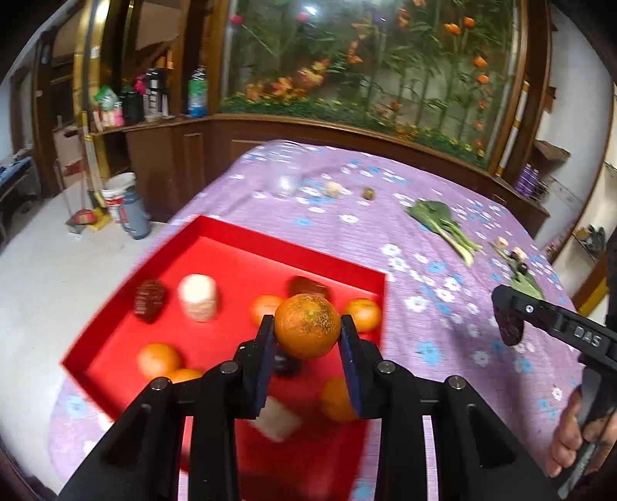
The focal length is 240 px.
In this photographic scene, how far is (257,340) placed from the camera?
96 millimetres

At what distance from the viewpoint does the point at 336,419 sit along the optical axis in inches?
5.50

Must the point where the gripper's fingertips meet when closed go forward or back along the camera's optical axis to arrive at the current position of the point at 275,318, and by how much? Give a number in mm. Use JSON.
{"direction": "back", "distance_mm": 20}

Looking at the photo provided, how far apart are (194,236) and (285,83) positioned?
1211 mm

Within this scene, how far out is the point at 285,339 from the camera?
0.340 ft

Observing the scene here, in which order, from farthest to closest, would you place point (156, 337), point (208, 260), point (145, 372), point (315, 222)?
1. point (315, 222)
2. point (208, 260)
3. point (156, 337)
4. point (145, 372)

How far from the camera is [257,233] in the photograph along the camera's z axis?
25.8cm

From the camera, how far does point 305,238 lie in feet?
1.066

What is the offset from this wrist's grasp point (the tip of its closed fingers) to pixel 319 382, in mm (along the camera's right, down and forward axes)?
(10, 67, 47)

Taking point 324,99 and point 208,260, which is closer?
point 208,260

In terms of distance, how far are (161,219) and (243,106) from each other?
0.972 metres

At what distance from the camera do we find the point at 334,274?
26.2 cm

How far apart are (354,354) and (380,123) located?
139.6 centimetres

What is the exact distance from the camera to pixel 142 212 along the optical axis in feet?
4.206

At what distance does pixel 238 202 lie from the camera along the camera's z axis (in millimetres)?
369

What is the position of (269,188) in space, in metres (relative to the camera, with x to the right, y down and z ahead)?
(-0.068, -0.127, 0.403)

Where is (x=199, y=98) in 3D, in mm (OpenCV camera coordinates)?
(-628, -936, 1030)

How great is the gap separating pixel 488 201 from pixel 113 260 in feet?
6.452

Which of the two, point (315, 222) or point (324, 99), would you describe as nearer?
point (315, 222)

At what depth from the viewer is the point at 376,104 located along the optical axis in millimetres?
1093

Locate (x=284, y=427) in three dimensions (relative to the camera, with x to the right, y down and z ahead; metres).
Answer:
(-0.015, 0.109, 0.126)

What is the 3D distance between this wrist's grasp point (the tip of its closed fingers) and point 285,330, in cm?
2.9

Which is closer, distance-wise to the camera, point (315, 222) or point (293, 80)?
point (315, 222)

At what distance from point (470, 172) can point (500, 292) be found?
1.426 meters

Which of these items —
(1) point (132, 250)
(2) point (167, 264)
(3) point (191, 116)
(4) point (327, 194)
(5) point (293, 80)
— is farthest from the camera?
(1) point (132, 250)

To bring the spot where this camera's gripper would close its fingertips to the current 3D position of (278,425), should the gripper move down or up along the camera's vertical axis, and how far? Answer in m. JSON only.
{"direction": "down", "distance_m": 0.072}

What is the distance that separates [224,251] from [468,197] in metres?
0.687
